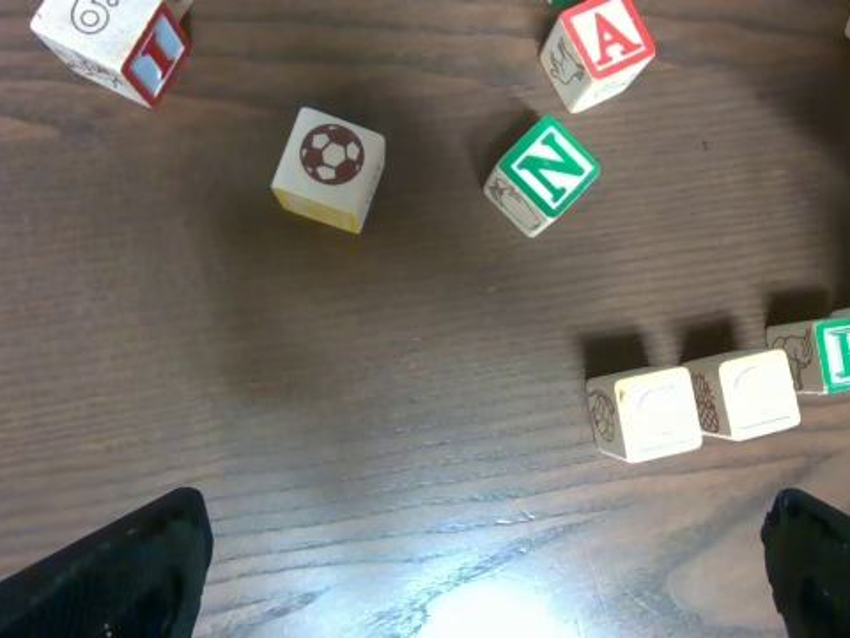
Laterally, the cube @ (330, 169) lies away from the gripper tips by 51 millimetres to the left.
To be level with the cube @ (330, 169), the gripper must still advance 125 millimetres.
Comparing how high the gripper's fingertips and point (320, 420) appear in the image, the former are lower.
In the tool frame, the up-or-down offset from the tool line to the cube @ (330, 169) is 33 millimetres up.
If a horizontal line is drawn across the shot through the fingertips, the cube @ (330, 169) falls above it.
